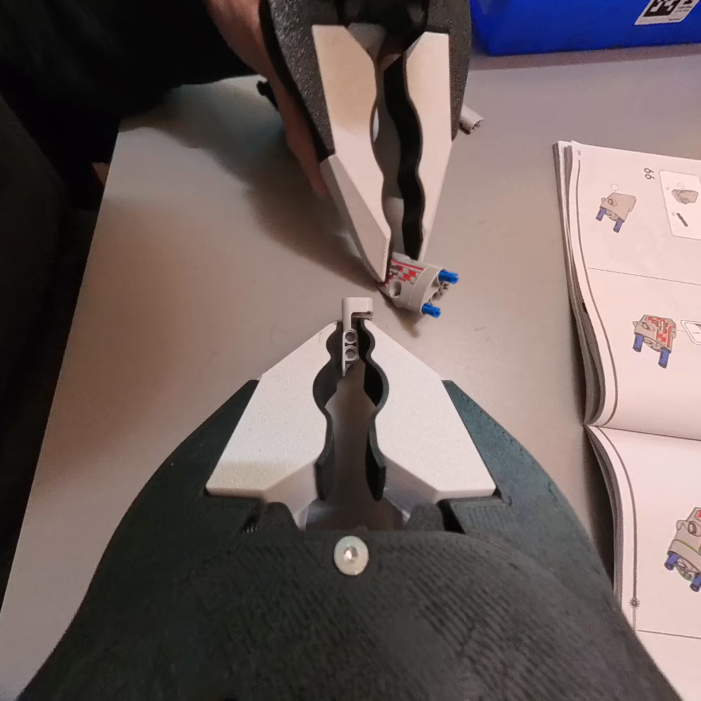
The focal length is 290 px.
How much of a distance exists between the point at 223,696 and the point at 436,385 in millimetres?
78

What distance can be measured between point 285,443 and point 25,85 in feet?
0.97

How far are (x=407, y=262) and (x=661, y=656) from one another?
0.20 metres

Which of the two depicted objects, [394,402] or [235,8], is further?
[235,8]

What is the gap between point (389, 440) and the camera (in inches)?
2.93

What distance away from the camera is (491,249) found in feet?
0.60

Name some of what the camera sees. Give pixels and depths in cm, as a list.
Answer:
- blue bin [569, 26]: 22.7 cm
- panel [411, 284]: 15.3 cm
- grey table [190, 303]: 16.7 cm
- light grey L-shaped beam [352, 309]: 14.2 cm

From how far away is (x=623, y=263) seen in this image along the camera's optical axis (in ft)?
0.58

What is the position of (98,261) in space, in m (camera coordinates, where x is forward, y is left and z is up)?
(0.174, 0.149, 0.052)

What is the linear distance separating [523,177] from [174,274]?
0.772 ft

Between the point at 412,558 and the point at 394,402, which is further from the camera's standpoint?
the point at 394,402

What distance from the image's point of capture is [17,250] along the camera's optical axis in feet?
0.51

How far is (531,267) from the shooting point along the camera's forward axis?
179mm

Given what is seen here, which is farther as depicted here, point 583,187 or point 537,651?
point 583,187

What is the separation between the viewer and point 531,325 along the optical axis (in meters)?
0.17

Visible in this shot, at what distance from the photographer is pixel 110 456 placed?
141mm

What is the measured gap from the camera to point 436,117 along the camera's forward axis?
14.0 centimetres

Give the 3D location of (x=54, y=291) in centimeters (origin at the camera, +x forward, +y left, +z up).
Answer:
(17.2, 17.3, 3.5)
